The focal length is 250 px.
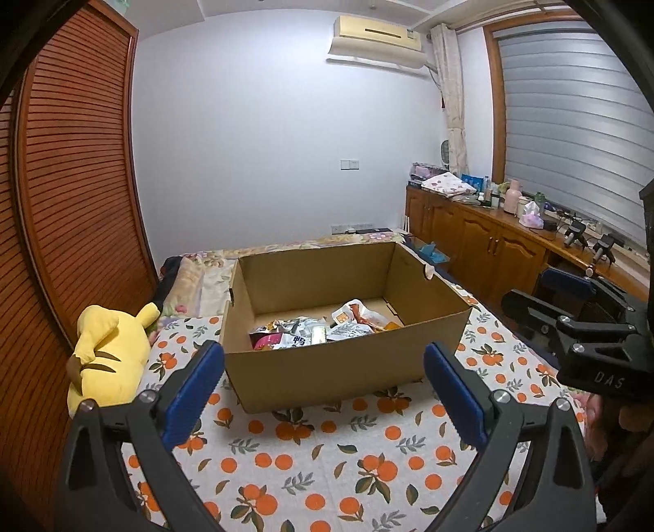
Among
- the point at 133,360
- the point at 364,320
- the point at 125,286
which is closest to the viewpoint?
the point at 364,320

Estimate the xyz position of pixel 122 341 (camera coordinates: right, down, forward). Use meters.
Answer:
(-0.518, 0.177, 0.470)

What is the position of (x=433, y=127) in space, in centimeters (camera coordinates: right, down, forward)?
(107.0, -142.8, 202.6)

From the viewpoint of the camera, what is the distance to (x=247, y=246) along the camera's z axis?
218.1cm

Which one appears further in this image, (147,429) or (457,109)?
(457,109)

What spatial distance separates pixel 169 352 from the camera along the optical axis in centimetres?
36.9

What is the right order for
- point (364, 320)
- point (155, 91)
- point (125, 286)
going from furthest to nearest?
point (155, 91) > point (125, 286) > point (364, 320)

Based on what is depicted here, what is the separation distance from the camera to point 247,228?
6.899ft

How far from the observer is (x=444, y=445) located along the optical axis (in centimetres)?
22.8

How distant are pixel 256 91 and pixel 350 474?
2.23m

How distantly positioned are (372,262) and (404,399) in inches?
10.47

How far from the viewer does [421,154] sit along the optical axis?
2.14 metres

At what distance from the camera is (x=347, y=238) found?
1571 mm

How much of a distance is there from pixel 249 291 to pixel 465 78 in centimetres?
246.5

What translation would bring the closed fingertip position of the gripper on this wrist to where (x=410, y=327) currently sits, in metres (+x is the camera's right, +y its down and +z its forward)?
(0.093, 0.026, 0.128)

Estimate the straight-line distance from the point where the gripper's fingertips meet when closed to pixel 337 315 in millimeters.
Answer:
317

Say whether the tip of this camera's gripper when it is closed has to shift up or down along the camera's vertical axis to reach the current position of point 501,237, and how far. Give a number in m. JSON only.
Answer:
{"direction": "up", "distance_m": 0.248}

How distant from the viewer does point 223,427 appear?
26.0 centimetres

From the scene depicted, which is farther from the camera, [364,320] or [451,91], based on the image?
[451,91]

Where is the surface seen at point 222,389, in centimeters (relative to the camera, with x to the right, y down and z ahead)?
(-15.0, 17.0, 31.6)

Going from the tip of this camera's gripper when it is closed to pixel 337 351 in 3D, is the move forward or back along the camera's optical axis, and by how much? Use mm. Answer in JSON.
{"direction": "forward", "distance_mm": 119}

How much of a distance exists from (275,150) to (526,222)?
1.89 metres

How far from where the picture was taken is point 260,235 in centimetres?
216.7

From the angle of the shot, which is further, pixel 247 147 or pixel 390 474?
pixel 247 147

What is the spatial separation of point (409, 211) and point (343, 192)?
2.232ft

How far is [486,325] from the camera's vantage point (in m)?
0.42

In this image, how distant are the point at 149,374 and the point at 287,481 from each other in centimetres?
28.3
